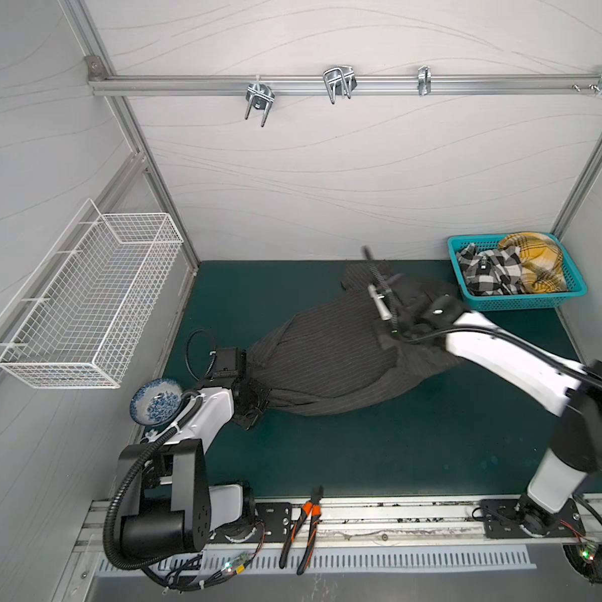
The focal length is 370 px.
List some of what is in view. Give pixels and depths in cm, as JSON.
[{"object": "black round fan", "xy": [596, 563], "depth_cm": 73.6}, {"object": "orange black pliers", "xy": [312, 510], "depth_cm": 75.9}, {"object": "white wire basket", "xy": [89, 303], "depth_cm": 71.8}, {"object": "yellow plaid shirt", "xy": [545, 272], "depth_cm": 108.8}]
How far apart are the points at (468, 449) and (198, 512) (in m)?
0.627
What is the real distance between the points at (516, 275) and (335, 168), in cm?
61.3
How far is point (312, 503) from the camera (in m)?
0.762
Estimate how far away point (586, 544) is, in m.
0.728
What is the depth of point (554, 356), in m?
0.502
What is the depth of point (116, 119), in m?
0.877
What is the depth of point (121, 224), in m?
0.794
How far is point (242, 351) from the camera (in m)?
0.771
